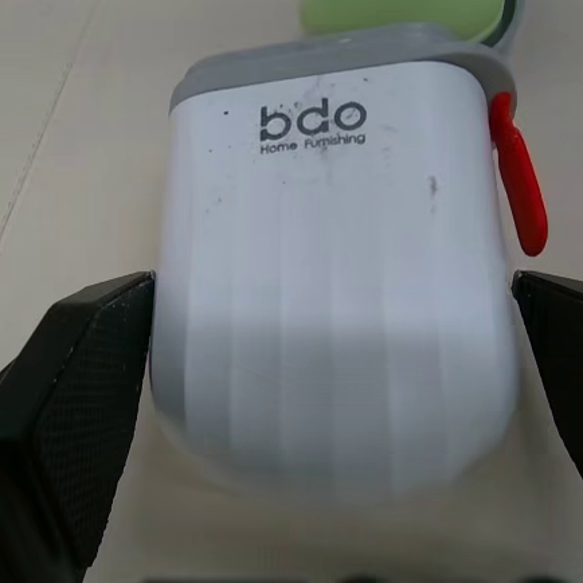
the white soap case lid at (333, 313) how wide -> Somewhere near 5.9 cm.
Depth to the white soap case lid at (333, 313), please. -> 8.1 cm from the camera.
